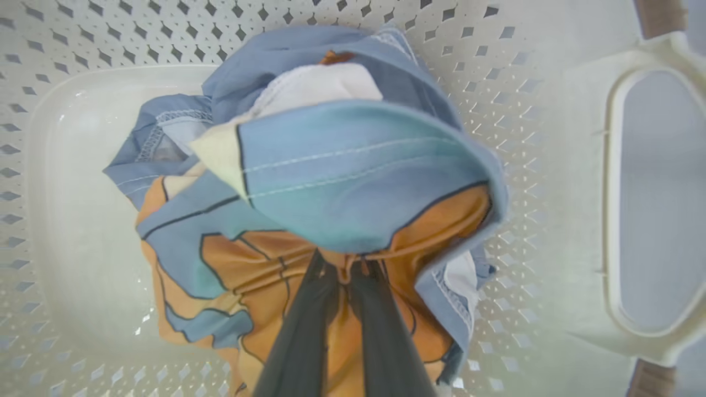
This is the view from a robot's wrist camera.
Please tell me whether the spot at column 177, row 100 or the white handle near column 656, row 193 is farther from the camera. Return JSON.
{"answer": "white handle near column 656, row 193"}

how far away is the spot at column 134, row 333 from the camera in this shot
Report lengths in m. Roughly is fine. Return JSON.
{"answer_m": 0.16}

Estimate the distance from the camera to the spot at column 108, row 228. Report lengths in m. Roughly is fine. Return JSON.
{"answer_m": 0.15}

